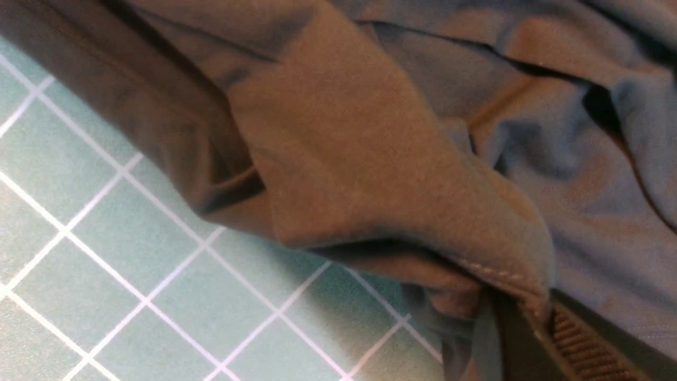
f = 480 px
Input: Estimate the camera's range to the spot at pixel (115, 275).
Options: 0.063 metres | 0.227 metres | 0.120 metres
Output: 0.227 metres
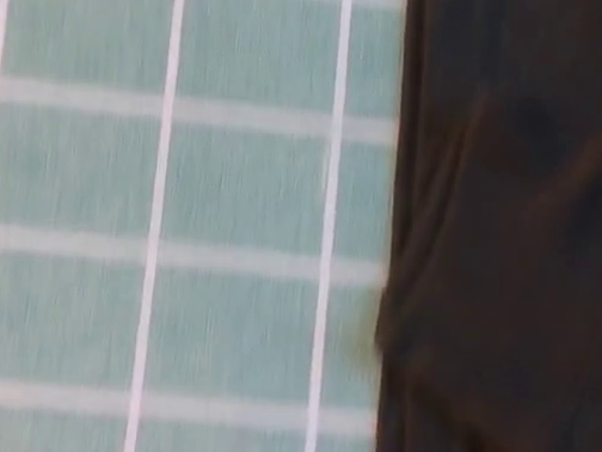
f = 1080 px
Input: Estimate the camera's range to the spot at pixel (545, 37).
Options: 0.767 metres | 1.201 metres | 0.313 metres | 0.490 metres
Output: 0.313 metres
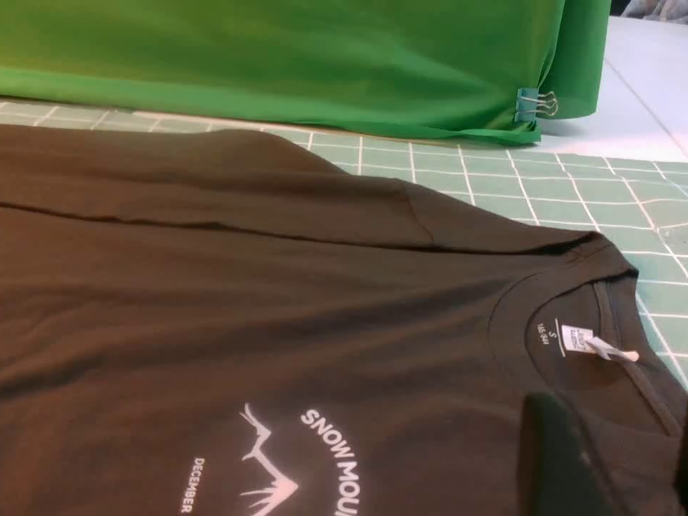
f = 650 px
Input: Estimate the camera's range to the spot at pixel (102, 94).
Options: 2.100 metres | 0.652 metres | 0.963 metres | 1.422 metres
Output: 0.652 metres
